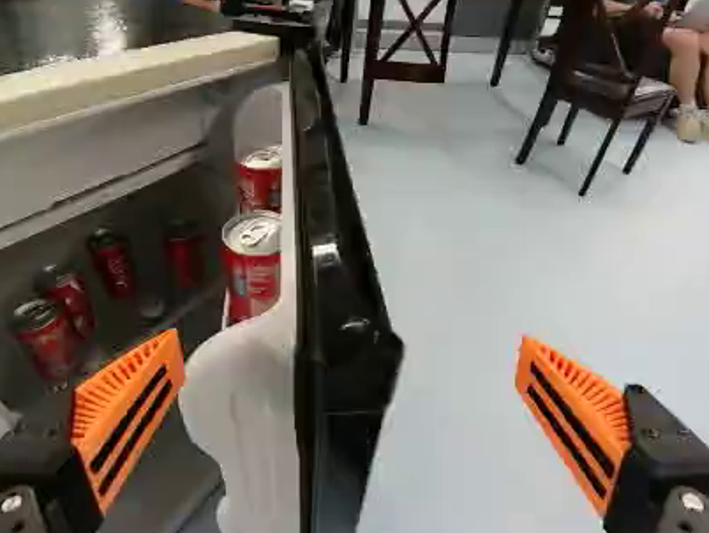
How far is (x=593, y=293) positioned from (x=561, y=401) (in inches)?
56.09

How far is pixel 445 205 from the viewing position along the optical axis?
5.567ft

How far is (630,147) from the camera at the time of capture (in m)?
2.328

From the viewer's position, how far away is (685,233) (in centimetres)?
171.5

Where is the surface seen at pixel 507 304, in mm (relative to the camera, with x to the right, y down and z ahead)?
(471, 116, 1303)

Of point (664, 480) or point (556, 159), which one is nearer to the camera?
point (664, 480)

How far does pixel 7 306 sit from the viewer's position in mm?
549

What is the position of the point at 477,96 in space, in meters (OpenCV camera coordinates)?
(0.817, -1.136, 2.751)

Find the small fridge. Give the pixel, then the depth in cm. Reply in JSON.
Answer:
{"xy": [39, 127], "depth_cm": 31.8}

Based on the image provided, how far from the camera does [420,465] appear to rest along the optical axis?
0.904 metres

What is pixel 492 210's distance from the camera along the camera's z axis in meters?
1.701

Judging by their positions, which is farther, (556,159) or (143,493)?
(556,159)

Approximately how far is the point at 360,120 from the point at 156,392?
225.9 centimetres

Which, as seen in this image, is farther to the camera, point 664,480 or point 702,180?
point 702,180

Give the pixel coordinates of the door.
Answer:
(334, 320)

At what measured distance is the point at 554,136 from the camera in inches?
92.74

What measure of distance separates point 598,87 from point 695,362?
1146 mm

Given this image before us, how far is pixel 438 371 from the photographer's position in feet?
3.582

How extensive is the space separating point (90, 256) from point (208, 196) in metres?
0.198
